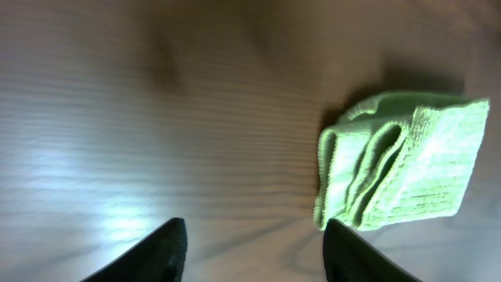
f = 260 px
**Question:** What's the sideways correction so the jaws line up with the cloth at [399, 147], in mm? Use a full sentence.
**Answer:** The sideways correction needed to align the end effector with the cloth at [399, 147] is 110 mm to the right.

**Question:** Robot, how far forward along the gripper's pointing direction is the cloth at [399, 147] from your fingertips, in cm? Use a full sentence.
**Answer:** The forward distance from the fingertips along the gripper's pointing direction to the cloth at [399, 147] is 9.6 cm.

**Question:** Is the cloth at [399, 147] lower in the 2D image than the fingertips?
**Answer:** No.

